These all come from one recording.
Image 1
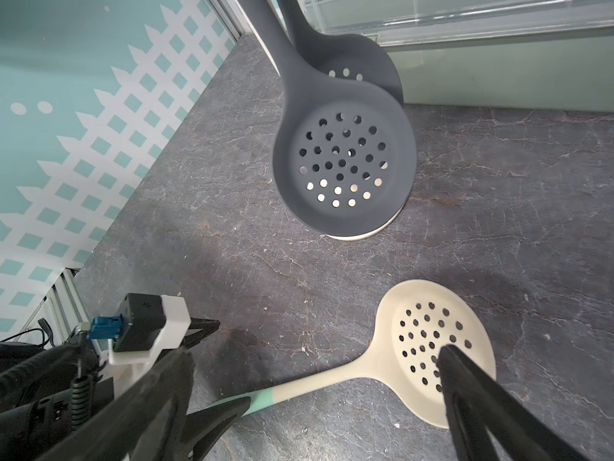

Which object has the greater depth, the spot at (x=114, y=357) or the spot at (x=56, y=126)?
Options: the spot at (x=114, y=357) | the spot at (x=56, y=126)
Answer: the spot at (x=56, y=126)
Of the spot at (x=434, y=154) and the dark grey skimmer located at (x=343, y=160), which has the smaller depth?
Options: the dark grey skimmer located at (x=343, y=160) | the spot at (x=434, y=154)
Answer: the dark grey skimmer located at (x=343, y=160)
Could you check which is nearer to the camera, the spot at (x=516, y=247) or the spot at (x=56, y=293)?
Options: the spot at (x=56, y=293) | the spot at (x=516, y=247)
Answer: the spot at (x=516, y=247)
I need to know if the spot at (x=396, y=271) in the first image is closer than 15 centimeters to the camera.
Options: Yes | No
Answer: No
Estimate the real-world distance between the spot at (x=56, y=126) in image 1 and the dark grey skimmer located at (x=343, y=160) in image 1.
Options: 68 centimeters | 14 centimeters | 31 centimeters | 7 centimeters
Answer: 68 centimeters
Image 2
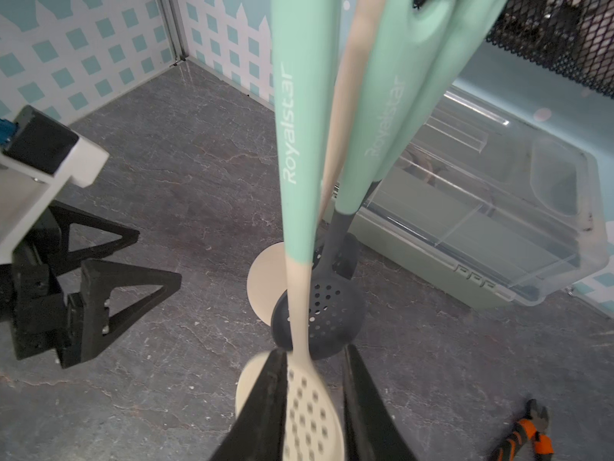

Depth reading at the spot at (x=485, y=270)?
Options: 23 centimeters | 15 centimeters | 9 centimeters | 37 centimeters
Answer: 37 centimeters
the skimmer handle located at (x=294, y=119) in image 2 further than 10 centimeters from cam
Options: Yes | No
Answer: No
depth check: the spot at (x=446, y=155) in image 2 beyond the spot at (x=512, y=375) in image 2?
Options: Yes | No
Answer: No
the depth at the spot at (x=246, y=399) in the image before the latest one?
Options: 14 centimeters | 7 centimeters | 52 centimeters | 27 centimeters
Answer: 27 centimeters
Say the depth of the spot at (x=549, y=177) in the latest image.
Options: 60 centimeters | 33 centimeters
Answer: 33 centimeters
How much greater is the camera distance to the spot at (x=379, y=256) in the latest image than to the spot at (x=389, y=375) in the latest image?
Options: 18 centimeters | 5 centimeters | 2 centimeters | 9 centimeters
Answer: 9 centimeters
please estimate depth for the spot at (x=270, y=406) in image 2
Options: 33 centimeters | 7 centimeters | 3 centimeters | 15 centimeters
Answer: 7 centimeters
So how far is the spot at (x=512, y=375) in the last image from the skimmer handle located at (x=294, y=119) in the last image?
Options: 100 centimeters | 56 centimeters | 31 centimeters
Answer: 56 centimeters
